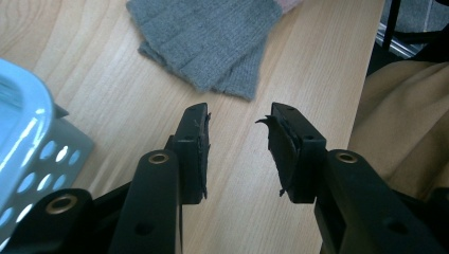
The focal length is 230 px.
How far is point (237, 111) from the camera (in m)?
0.181
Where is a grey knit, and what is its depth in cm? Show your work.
Pixel: (204, 34)
Opposite edges: (140, 49), (263, 49)
Size in pixels = 263 - 140 = 123 px
True size ≈ 9.9 cm
Distance = focal length * true size / size in pixels = 230 * 9.9 / 123 = 18.5 cm
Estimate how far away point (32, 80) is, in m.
0.078
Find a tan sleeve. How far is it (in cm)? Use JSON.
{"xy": [399, 138], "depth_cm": 20.3}
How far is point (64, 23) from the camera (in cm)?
17.1
